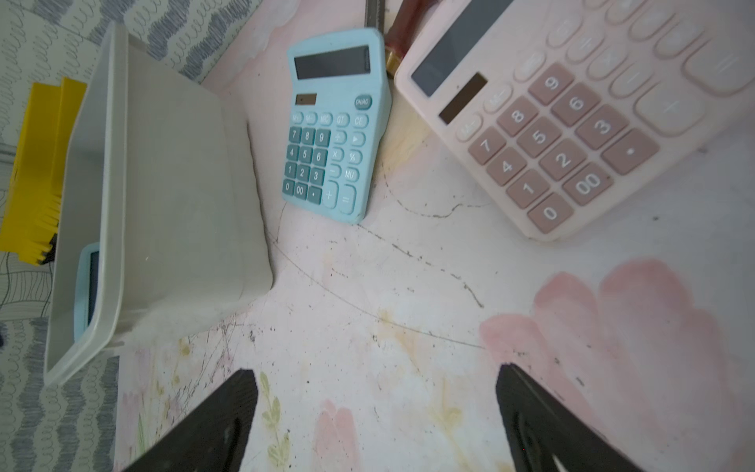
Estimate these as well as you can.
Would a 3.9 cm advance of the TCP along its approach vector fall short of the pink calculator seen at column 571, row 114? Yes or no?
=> yes
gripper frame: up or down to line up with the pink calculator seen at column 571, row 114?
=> up
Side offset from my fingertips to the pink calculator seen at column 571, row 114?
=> 10.6 cm right
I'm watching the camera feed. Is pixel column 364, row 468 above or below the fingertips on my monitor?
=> below
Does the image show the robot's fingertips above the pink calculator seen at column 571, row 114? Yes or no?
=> no
